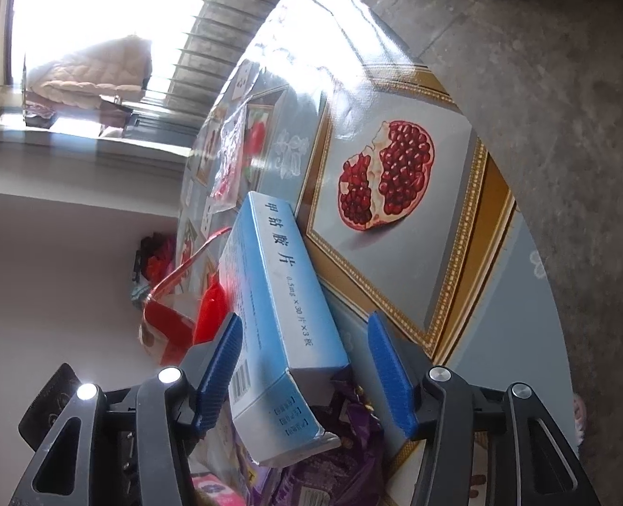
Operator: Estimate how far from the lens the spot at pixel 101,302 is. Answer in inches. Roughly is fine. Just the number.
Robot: 52
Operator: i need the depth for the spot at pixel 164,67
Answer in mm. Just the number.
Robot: 1828
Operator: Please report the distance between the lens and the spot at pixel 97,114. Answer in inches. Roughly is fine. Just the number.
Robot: 54
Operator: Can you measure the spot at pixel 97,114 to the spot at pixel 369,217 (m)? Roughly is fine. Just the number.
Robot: 2.08
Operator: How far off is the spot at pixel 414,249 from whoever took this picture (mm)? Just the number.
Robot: 119
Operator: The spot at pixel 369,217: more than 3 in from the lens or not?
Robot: Yes
